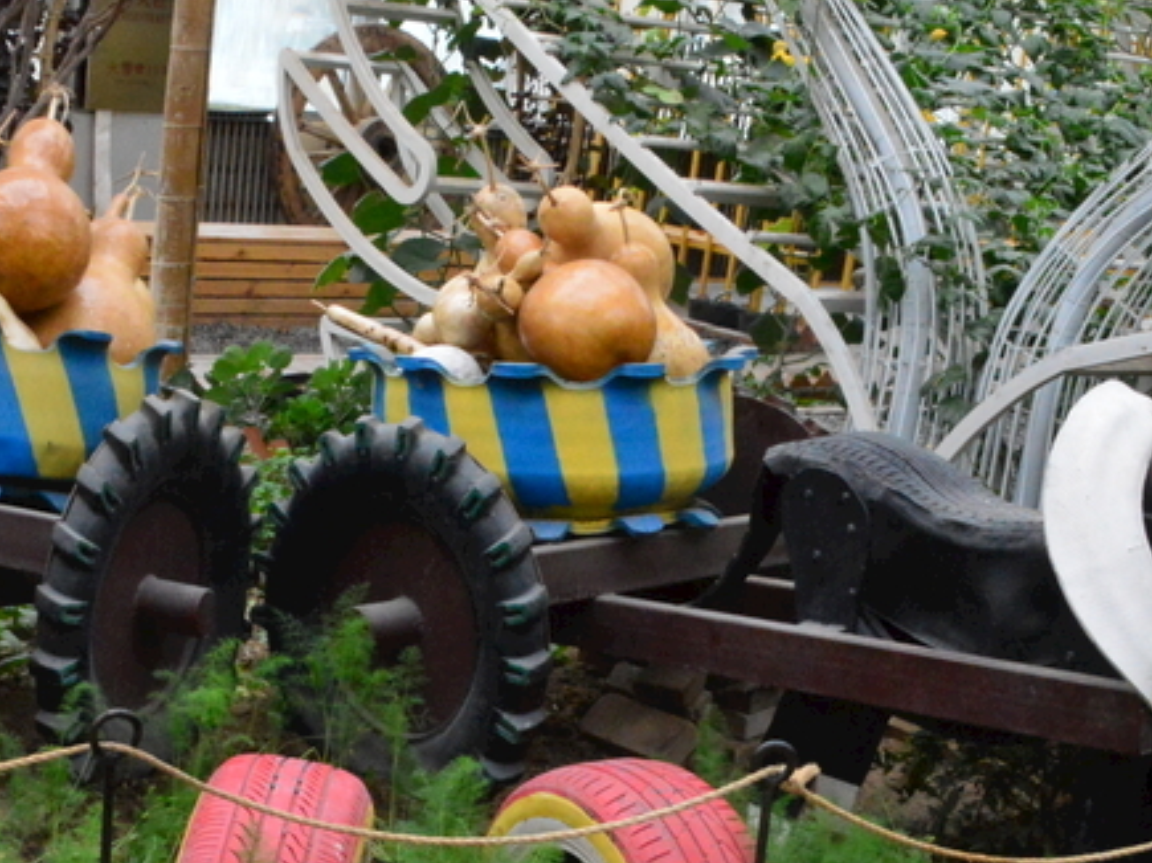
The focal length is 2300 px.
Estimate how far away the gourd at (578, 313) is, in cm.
476.6
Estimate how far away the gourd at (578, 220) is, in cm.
490.6
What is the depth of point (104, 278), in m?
4.949
